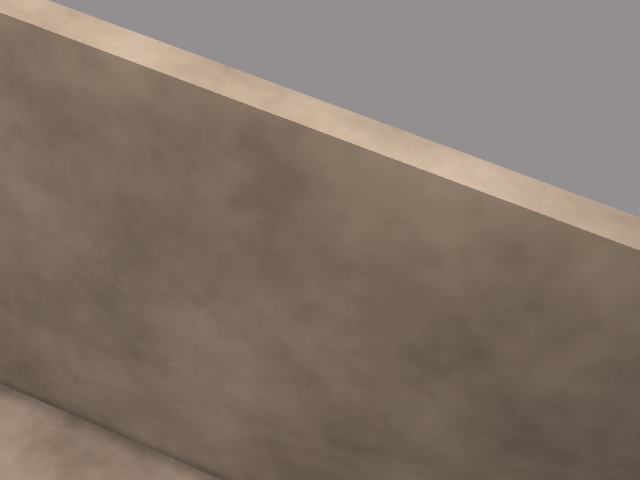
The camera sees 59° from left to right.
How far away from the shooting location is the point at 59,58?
860 millimetres

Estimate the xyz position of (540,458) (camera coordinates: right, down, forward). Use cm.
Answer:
(42.1, 41.7, 107.4)

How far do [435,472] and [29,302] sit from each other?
0.978 metres

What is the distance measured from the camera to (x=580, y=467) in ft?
3.463

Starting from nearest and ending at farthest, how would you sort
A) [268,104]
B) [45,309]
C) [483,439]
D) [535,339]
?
1. [268,104]
2. [535,339]
3. [483,439]
4. [45,309]

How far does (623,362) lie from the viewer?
882mm

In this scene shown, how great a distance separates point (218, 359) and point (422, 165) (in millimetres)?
646

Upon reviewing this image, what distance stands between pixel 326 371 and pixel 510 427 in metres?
0.359

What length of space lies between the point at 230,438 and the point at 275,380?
0.976 ft

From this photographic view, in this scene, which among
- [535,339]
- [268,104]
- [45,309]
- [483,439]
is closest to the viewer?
[268,104]

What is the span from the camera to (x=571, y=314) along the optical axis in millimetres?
857

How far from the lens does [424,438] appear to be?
1.144m

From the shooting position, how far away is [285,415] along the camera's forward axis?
124.3cm

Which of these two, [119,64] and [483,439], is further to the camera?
[483,439]

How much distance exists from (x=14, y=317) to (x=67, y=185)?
0.505m

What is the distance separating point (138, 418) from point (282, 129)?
3.203 ft

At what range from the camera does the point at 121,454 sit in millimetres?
1499

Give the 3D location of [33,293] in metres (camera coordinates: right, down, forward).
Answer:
(-0.639, 0.119, 1.256)

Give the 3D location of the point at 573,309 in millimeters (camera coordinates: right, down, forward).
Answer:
(383, 105, 851)

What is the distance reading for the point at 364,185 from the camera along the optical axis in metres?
0.832

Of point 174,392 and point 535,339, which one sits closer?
point 535,339

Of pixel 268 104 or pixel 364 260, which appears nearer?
pixel 268 104

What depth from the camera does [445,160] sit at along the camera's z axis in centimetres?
82.2
